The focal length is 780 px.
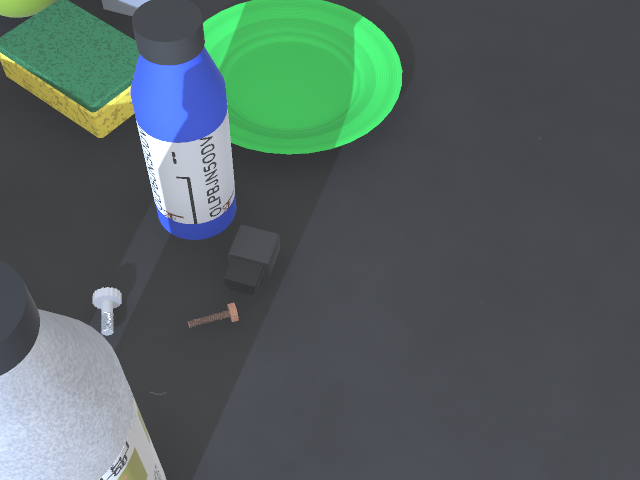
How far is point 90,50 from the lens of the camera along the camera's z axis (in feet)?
1.554

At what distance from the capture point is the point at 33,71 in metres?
0.464

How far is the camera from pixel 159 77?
342 millimetres

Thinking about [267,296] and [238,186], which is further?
[238,186]

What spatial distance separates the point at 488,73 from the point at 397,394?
0.242 m

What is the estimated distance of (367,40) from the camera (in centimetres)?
51.1

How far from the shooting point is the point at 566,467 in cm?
36.3

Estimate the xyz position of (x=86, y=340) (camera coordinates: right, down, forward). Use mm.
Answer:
(-71, 31, 236)

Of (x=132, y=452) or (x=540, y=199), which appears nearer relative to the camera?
(x=132, y=452)

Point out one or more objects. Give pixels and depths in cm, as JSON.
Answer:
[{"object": "bottle", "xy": [182, 120], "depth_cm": 35.4}]

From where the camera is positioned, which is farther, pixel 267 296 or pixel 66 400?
pixel 267 296

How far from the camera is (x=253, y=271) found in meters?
0.405

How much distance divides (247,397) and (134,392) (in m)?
0.055

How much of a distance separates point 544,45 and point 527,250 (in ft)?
0.577

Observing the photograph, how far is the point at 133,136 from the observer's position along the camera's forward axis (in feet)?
1.553

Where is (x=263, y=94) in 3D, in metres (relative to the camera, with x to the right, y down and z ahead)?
(-0.036, -0.092, 0.492)

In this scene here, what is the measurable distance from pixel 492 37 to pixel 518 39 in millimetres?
18

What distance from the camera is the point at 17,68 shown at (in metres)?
0.477
